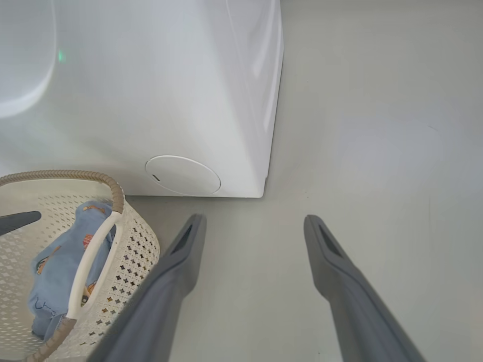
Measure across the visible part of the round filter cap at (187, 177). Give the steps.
Real size ≈ 10.3 cm
Endpoints: (147, 161), (217, 189)
Apparent size = √((217 - 147)² + (189 - 161)²) = 75 px
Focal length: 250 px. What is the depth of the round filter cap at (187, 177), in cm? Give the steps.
Distance = focal length · real size / apparent size = 250 · 10.3 / 75 = 34.3 cm
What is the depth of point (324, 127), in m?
0.423
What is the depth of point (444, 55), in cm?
45.5
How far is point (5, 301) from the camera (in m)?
0.351
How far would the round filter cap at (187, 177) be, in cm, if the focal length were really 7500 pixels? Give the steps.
Distance = focal length · real size / apparent size = 7500 · 10.3 / 75 = 1030.0 cm
